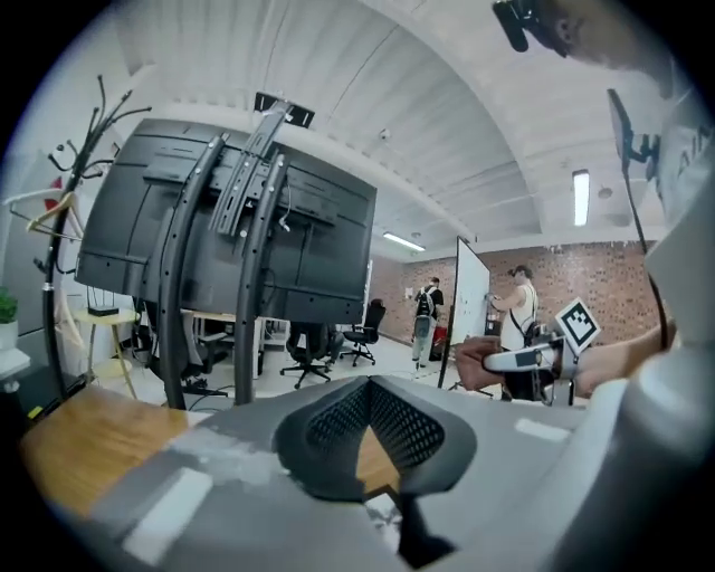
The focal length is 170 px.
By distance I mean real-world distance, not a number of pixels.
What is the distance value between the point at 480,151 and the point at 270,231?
227.2cm

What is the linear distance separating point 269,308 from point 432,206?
2.84 m

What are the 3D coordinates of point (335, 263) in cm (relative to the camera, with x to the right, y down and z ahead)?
(-10.2, -10.9, 64.5)

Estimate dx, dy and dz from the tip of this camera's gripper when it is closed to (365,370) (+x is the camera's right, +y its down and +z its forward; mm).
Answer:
(54, 1200, 2414)

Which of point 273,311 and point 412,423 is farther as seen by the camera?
point 273,311

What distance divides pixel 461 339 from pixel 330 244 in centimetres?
128.8

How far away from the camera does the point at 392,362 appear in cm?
301.7

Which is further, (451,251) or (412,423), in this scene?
(451,251)

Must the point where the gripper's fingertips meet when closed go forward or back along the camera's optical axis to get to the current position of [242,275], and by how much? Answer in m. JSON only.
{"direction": "forward", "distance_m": 0.264}

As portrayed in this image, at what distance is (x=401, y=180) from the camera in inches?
83.62

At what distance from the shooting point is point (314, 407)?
0.06 m

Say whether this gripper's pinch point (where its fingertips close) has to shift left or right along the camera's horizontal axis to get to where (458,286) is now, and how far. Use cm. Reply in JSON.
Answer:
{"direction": "right", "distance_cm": 74.2}

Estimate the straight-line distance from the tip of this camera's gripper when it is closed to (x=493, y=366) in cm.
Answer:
20.9

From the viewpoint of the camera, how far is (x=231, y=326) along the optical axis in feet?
8.20

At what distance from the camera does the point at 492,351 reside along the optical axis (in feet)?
0.68

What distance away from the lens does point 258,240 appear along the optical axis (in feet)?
1.27

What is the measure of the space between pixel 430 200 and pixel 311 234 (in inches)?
102.35

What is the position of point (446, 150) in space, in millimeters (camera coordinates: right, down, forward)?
(962, -1612, 1480)

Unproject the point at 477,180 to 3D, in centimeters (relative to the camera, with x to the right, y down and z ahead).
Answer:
(156.0, -149.8, 177.9)

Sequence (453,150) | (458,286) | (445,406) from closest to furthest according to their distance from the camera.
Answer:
(445,406) → (458,286) → (453,150)

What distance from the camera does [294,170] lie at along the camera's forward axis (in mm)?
547

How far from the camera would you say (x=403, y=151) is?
164.8 cm

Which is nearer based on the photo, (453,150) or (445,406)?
(445,406)

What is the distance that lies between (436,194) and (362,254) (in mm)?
2428

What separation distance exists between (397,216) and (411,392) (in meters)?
3.48

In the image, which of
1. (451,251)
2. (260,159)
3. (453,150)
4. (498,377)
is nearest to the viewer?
(498,377)

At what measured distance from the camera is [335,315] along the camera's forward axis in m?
0.62
